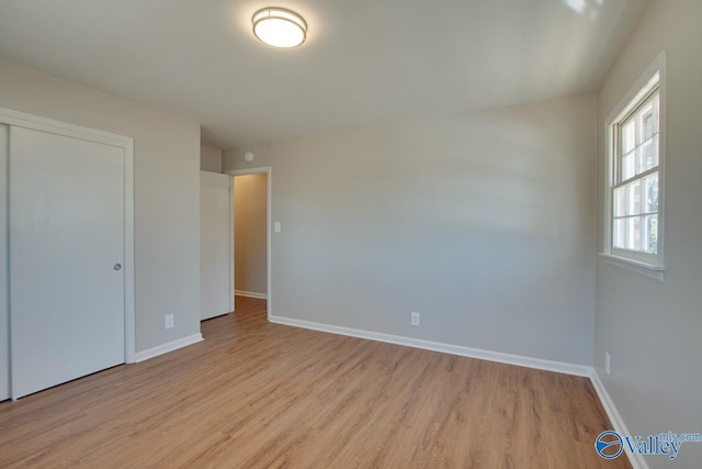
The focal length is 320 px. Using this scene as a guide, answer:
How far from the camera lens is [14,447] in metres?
1.81

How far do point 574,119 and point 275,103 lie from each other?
257cm

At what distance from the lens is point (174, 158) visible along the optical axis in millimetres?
3283

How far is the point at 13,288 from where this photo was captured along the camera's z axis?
7.41 ft

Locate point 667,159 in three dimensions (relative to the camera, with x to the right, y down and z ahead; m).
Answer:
(1.42, -0.33, 1.46)

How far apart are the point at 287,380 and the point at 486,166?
102 inches

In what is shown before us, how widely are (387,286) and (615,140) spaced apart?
2295 millimetres

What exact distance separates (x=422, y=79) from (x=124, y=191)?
8.86ft

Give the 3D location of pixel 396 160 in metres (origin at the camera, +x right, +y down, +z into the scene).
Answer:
(0.49, -0.79, 3.47)

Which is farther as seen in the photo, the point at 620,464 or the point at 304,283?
the point at 304,283

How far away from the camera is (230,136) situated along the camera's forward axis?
4.04 meters

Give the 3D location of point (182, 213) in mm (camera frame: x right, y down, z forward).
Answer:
(-1744, -216, 3363)

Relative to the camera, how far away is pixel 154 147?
10.2ft

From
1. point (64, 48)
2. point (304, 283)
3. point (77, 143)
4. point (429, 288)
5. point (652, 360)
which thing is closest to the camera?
point (652, 360)

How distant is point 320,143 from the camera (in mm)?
3900

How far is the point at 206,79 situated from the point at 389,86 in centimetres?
142

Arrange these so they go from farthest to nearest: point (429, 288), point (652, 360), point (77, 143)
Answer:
1. point (429, 288)
2. point (77, 143)
3. point (652, 360)

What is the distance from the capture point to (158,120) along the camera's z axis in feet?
10.3

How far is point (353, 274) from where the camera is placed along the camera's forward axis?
3744 mm

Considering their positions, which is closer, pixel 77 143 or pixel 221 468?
pixel 221 468

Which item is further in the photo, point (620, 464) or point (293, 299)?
point (293, 299)

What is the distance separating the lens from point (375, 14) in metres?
1.72

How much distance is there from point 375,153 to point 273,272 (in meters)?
2.02
